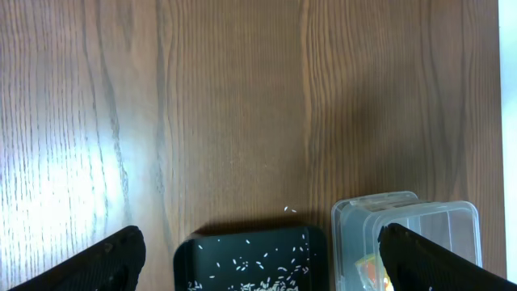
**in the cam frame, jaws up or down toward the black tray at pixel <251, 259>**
Down

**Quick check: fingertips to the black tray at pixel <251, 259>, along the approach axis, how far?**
17.8 centimeters

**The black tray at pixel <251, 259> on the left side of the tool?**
Yes

